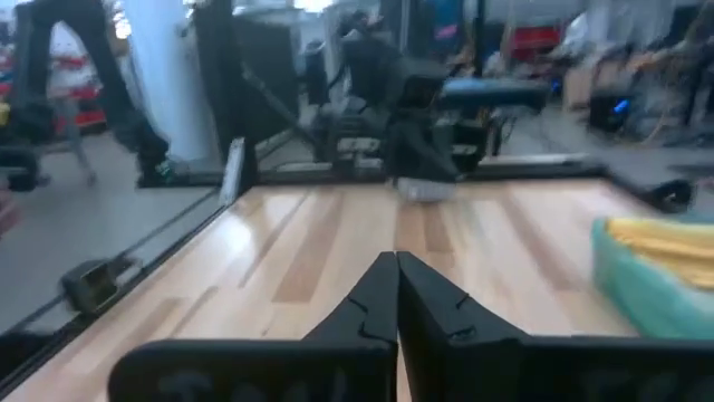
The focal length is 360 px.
What depth would a depth sensor at the camera report for point (201, 184)?
Answer: Approximately 85.1 cm
point (693, 20) vs point (437, 231), which is further away
Answer: Point (693, 20)
What's the z-distance of point (579, 220) from the camera?
Answer: Approximately 53.8 cm
How far is it from point (210, 310) over to point (201, 184)?
Answer: Approximately 52.7 cm
Please tell me the depth of point (210, 310) as seen from the camera.
Answer: Approximately 39.4 cm
